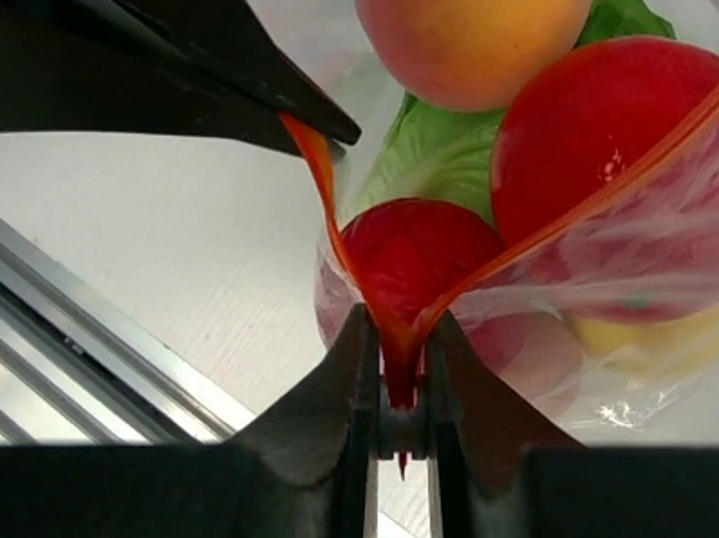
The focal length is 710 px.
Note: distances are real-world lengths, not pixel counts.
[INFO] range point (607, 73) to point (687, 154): 1.3in
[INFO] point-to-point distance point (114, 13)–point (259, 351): 11.0in
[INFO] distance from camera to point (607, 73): 7.1in
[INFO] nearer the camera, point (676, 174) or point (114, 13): point (114, 13)
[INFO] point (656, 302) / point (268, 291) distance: 9.0in
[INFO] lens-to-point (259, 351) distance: 14.9in
